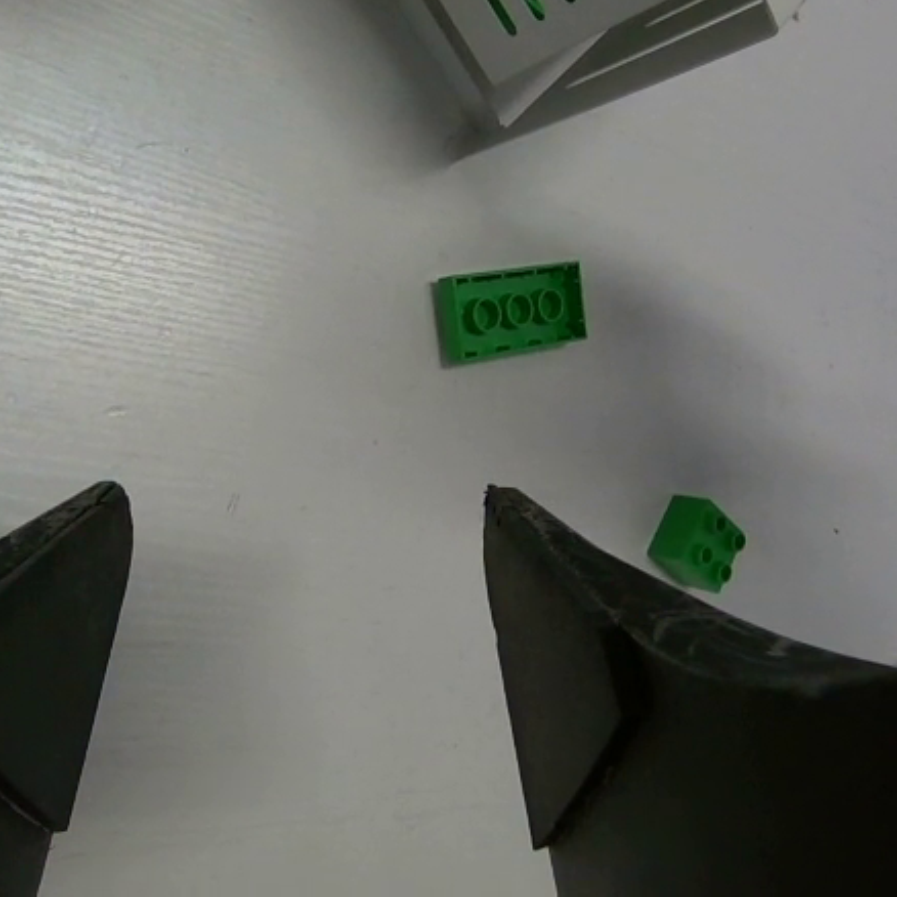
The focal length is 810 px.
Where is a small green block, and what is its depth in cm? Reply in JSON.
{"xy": [697, 539], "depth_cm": 35.1}
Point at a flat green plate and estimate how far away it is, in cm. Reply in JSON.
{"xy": [513, 312], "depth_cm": 31.2}
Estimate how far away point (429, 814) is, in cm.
30.9
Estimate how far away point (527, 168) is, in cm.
32.2
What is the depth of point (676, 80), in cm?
36.2
